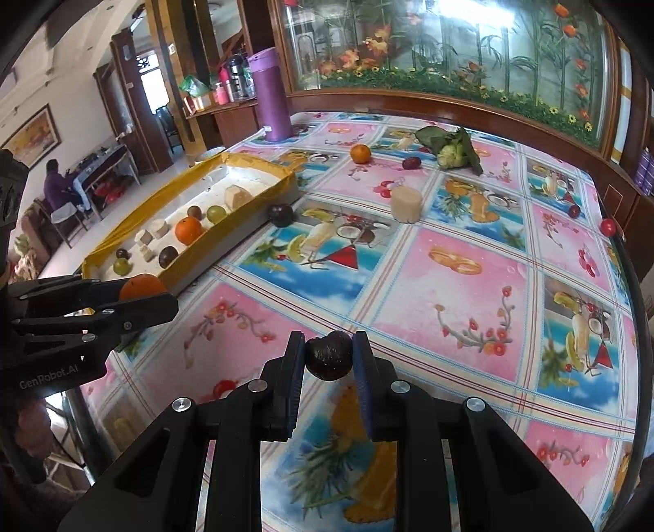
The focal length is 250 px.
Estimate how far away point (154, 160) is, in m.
2.817
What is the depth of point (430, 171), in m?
0.327
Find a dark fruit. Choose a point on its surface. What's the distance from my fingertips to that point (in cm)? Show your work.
Where the fingertips would meet: pixel (327, 342), depth ~ 12.9 cm
Dark fruit: pixel (330, 356), depth ~ 11.5 cm
Ahead = object depth - fingertip depth = 11.5 - 12.9 = -1.4 cm
Right of the fingertips ~ 0.1 cm
Down from the fingertips ~ 0.3 cm
Total distance = sqrt(ahead**2 + right**2 + down**2) = sqrt((-1.4)**2 + 0.1**2 + 0.3**2) = 1.4 cm
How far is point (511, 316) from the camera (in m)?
0.165
